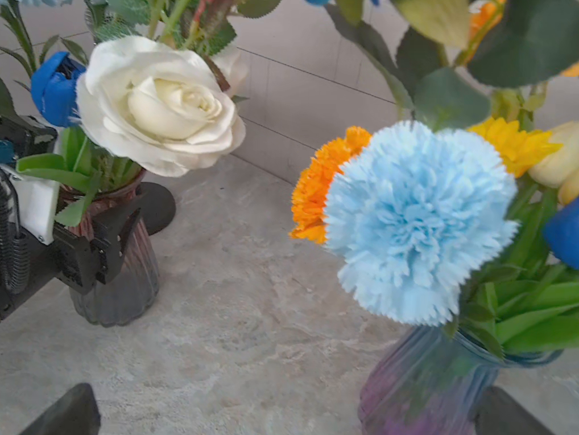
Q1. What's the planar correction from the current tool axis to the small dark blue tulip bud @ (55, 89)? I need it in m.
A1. left: 0.130 m / up: 0.035 m

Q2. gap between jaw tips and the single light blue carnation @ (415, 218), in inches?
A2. approximately 2.7 in

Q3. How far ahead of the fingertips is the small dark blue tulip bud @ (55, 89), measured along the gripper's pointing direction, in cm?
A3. approximately 14.8 cm

